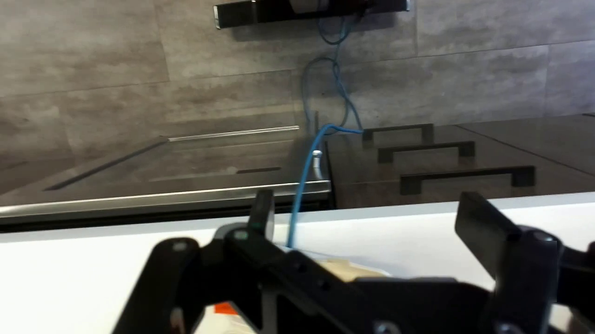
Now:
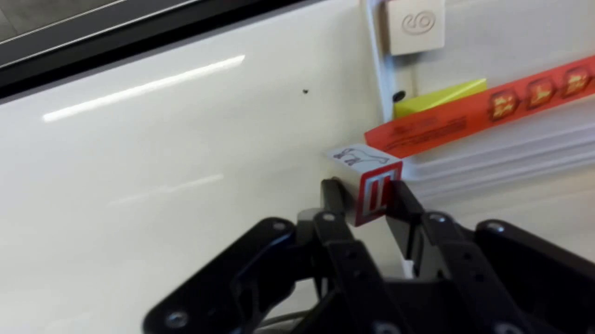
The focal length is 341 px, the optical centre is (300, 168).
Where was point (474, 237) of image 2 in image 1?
on the gripper
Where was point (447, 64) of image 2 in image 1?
hidden
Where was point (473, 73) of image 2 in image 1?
hidden
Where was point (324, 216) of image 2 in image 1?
on the gripper
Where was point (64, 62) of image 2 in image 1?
[98, 216]
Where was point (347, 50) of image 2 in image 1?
hidden
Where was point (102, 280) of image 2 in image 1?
out of view
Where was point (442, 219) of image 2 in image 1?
on the gripper
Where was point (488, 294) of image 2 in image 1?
on the gripper
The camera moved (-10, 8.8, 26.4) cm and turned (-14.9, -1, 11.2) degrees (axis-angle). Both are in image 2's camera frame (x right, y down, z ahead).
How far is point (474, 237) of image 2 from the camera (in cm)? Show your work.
Match in image 1: it moves with the camera, so can't triangulate
Depth by eye: about 12.3 cm
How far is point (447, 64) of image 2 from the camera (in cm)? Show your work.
Match in image 1: hidden, so can't triangulate
Depth by eye: about 23.3 cm
